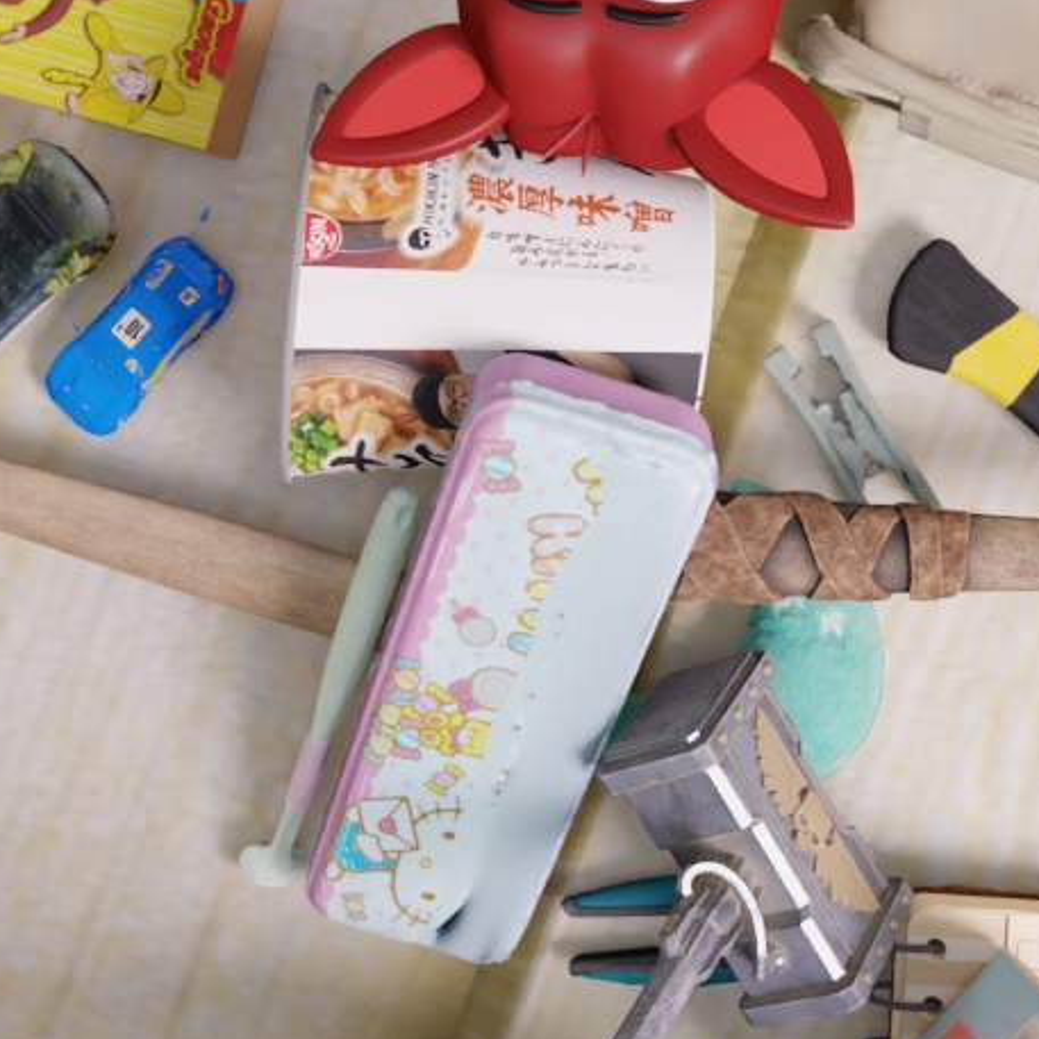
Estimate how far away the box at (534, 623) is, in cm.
62.8
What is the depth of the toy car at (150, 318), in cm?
68.1
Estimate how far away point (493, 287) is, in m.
0.58
